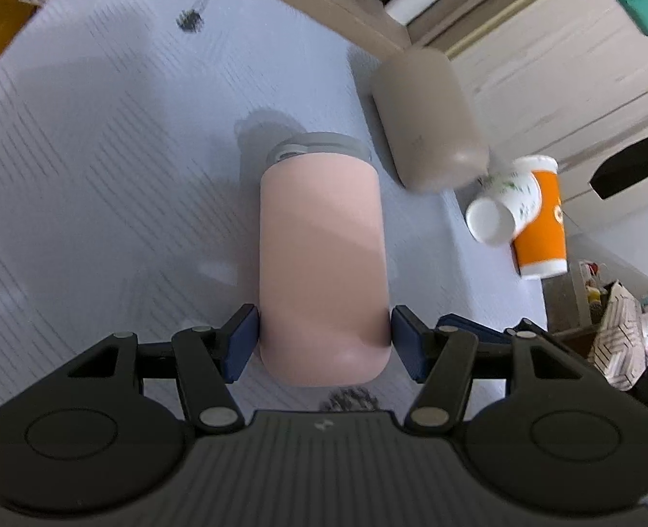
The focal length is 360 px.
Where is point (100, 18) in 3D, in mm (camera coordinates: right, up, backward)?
(-146, 153, -158)

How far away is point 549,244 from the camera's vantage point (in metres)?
0.355

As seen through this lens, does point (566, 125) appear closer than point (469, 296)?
No

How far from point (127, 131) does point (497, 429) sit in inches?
7.79

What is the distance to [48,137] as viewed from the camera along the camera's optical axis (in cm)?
13.2

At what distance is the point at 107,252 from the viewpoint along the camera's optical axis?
143 mm

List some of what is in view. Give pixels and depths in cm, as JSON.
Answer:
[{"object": "white paper cup", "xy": [505, 205], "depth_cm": 30.1}, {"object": "beige cup", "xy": [428, 119], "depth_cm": 24.0}, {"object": "pink cup", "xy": [322, 263], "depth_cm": 14.1}, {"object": "pale blue table cover", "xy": [100, 171], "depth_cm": 14.9}]

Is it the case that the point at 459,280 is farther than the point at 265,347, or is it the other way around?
the point at 459,280

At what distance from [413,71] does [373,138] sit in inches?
2.59

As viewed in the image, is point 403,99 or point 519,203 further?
point 519,203

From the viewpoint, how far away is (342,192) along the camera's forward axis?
14.7cm

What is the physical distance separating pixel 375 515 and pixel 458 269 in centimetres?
29.0

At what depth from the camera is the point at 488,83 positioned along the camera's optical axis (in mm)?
582

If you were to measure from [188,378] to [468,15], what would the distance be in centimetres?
69.1

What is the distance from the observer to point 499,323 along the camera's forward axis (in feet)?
1.085

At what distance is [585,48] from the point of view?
1.461 feet

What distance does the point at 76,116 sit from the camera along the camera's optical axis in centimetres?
14.4

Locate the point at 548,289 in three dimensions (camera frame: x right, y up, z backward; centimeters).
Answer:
(74.6, -10.4, -103.3)
